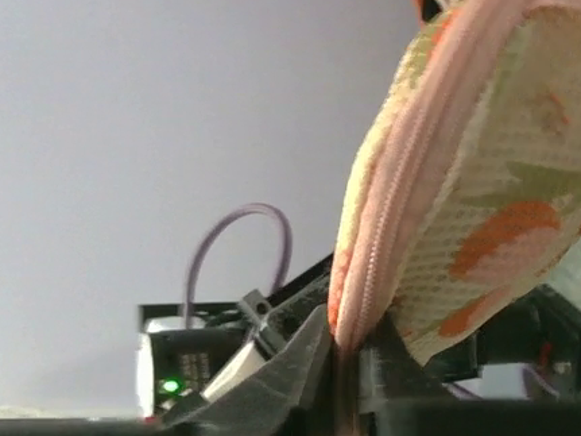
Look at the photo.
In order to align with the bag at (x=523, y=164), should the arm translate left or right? Right.
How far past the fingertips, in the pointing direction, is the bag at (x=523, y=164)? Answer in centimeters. 1.9 cm.
